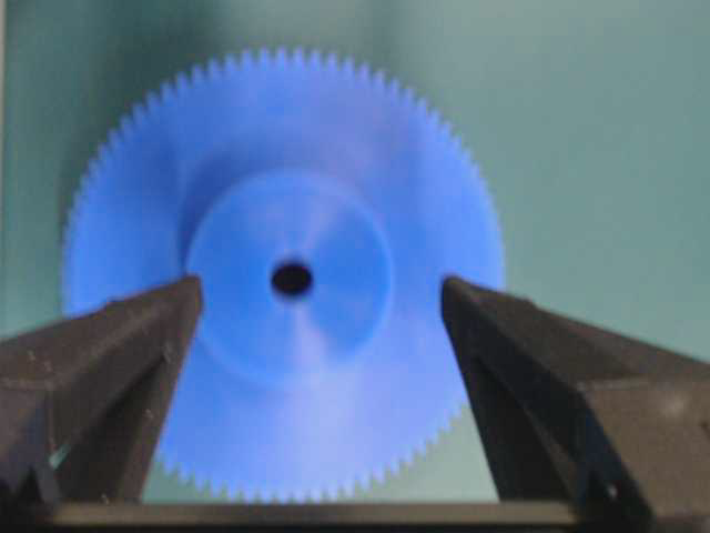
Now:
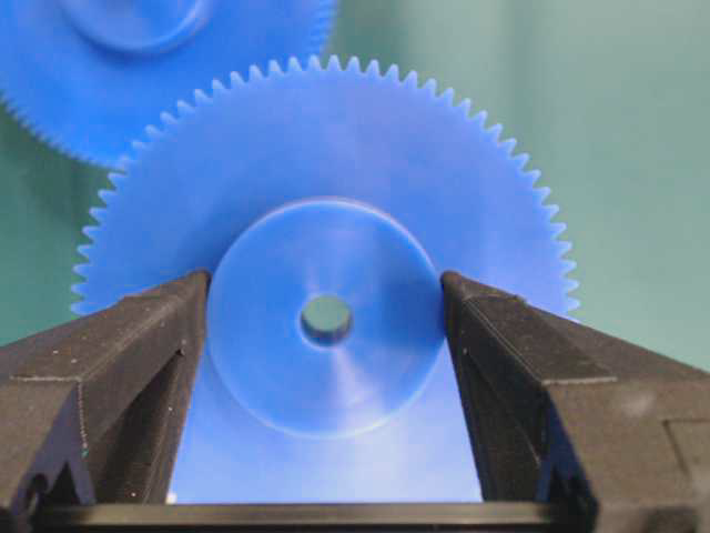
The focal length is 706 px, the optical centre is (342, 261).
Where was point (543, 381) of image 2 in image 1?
on the gripper
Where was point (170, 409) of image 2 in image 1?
moved
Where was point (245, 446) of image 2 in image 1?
out of view
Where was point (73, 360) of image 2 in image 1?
on the gripper
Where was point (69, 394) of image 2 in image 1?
on the gripper
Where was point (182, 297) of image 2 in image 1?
moved
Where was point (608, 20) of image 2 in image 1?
out of view
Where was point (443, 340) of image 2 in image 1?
moved
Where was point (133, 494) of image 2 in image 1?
moved
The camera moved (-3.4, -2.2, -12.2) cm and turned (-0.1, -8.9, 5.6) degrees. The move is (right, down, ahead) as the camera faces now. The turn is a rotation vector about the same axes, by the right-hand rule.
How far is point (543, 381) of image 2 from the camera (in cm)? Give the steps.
In image 1: it moves with the camera, so can't triangulate
Depth ~ 10.1 cm
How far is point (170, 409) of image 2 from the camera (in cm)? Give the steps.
In image 1: it moved, so can't triangulate
Depth ~ 14.1 cm
